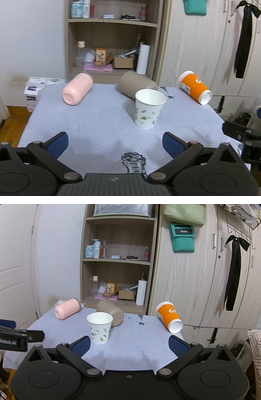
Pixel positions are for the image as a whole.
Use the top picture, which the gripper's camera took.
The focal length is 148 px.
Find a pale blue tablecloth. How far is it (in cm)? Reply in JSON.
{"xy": [103, 123], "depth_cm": 35.3}
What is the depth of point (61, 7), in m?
0.861
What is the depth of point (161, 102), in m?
0.327
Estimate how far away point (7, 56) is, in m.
1.002
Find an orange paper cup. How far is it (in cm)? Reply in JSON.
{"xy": [195, 87], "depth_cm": 47.5}
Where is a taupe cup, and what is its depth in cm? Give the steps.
Pixel: (136, 85)
Edges: (131, 98), (143, 75)
Size in pixels = √((143 − 131)² + (98 − 75)²) = 26 px
Actual size ≈ 7.9 cm
Depth = focal length × actual size ÷ size in pixels = 148 × 7.9 ÷ 26 = 45.0 cm
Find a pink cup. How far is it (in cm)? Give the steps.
Pixel: (77, 88)
Edges: (69, 81), (85, 96)
Size in pixels = √((85 − 69)² + (96 − 81)²) = 22 px
Actual size ≈ 6.2 cm
Depth = focal length × actual size ÷ size in pixels = 148 × 6.2 ÷ 22 = 41.7 cm
